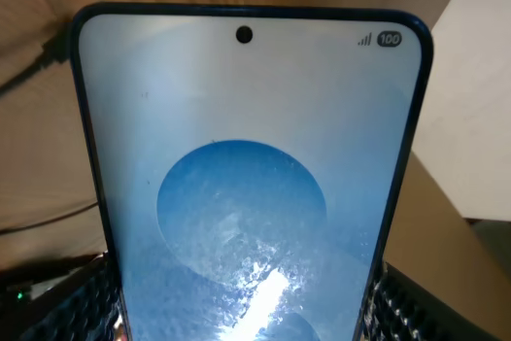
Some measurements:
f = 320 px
The gripper is lined up with the phone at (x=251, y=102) once it moves 2 mm to the right and 55 mm up.
The photo places the phone at a depth of 68 mm.
